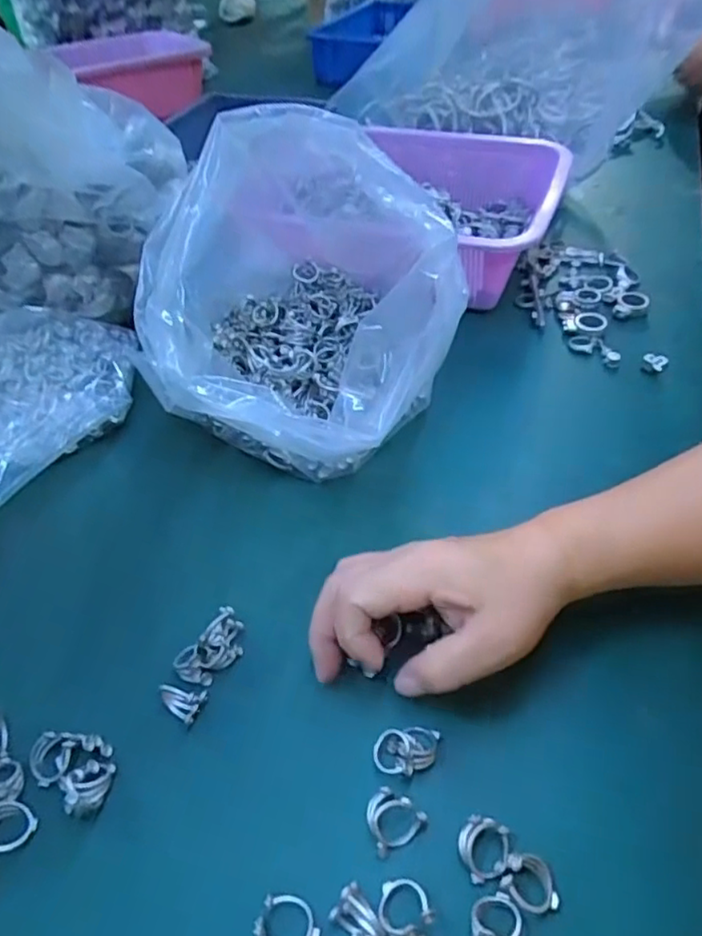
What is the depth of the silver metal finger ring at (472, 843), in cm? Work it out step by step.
Endpoints: (481, 815), (481, 885)
Actual span ≈ 2.9 cm
Apparent span = 885 - 815 = 70 px
Focal length ≈ 640 px
Depth = focal length · actual span / apparent span = 640 · 2.9 / 70 = 26.5 cm
